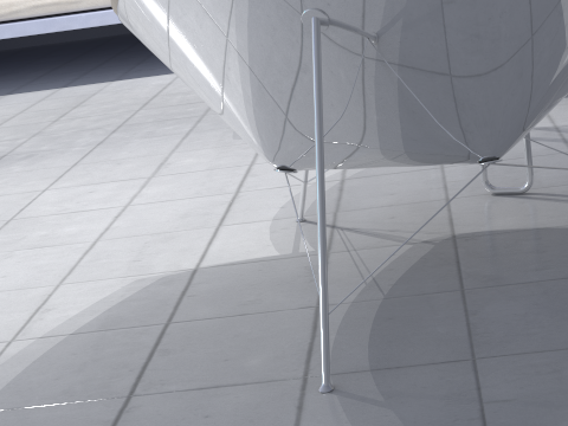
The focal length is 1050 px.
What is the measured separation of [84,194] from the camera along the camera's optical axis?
2617 mm

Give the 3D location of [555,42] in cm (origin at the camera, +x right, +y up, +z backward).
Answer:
(37, 23, -139)

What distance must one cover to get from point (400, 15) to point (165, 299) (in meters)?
0.70

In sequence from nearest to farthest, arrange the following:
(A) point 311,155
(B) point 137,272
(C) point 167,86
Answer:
1. (A) point 311,155
2. (B) point 137,272
3. (C) point 167,86

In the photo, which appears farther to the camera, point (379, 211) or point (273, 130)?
point (379, 211)

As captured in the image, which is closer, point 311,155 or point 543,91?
point 543,91

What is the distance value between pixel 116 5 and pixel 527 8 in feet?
2.06

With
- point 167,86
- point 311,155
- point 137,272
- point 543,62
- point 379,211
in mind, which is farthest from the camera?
point 167,86

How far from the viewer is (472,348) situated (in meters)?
1.43

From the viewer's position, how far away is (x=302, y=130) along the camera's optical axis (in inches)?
61.8

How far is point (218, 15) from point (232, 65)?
0.10 metres

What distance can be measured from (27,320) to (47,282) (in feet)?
0.62

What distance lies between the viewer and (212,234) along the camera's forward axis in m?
2.13

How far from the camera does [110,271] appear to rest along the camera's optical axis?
200 cm

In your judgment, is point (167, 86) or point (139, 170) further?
point (167, 86)

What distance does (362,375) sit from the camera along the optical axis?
55.3 inches

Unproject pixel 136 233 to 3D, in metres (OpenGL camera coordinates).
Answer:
(-0.31, -0.04, -2.22)

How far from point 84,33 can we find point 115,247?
4.45m

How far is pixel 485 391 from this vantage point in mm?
1305

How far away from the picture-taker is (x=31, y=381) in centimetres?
157

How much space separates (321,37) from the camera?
1.40 meters

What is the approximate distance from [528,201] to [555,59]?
63cm

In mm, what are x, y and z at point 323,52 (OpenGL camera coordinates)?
(54, 218, -1422)
